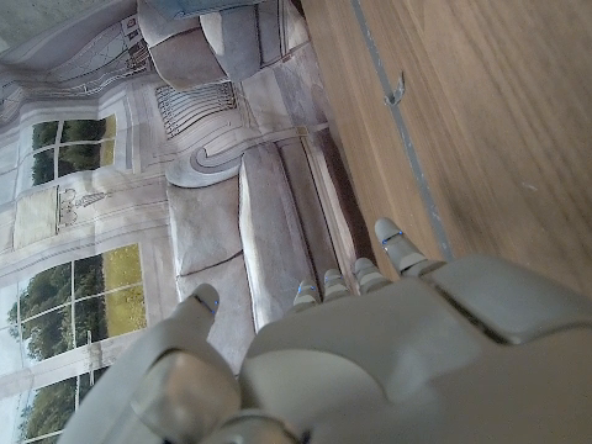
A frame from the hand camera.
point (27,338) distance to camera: 49cm
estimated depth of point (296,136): 58cm
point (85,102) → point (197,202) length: 44cm
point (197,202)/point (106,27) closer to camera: point (197,202)
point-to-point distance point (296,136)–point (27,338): 63cm
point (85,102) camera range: 71cm
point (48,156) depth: 61cm
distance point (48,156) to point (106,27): 38cm
